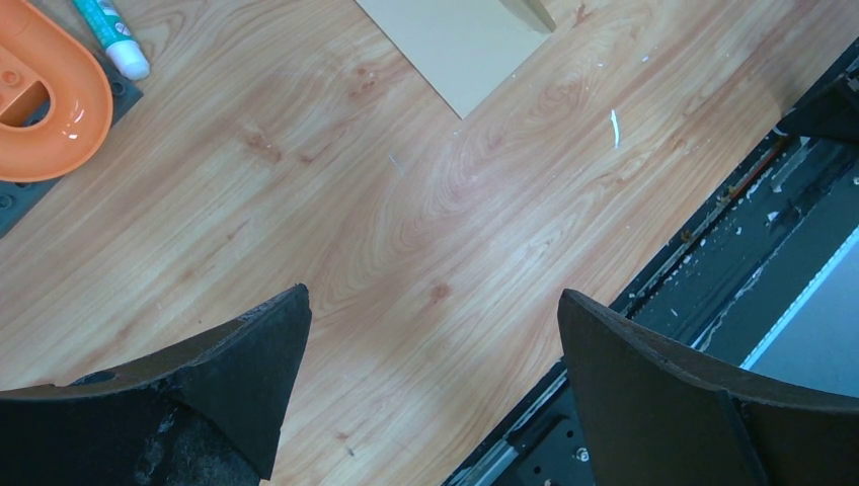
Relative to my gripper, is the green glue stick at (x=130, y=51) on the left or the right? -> left
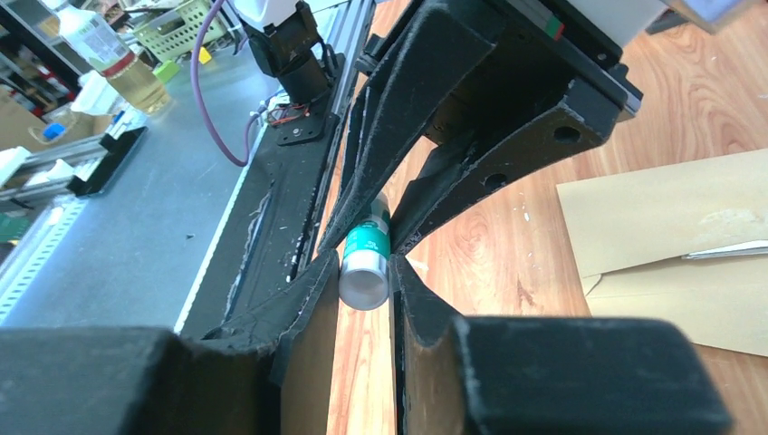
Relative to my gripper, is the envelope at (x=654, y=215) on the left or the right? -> right
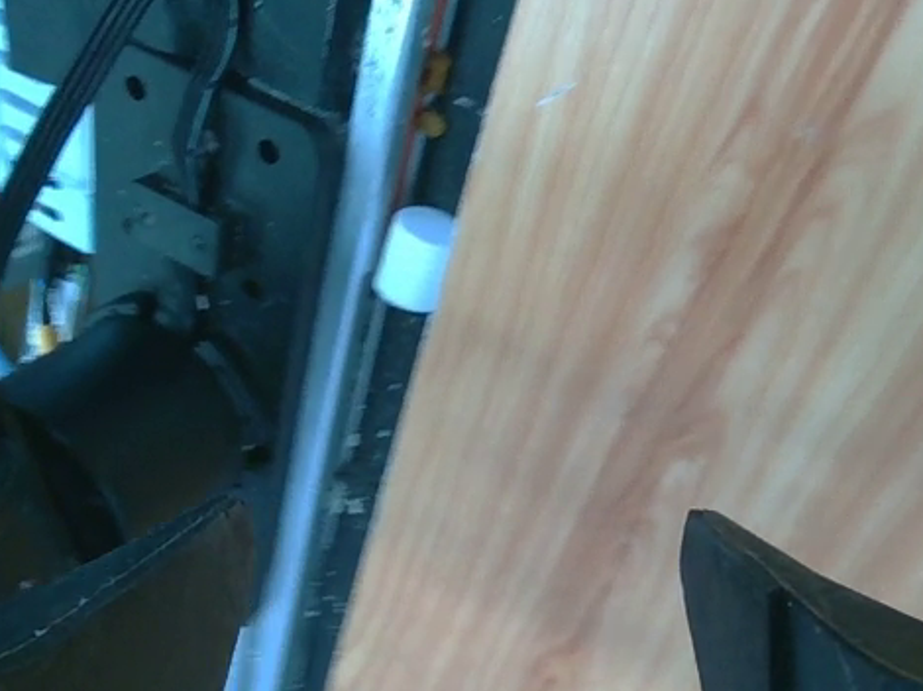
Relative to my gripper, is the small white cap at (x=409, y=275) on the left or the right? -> left
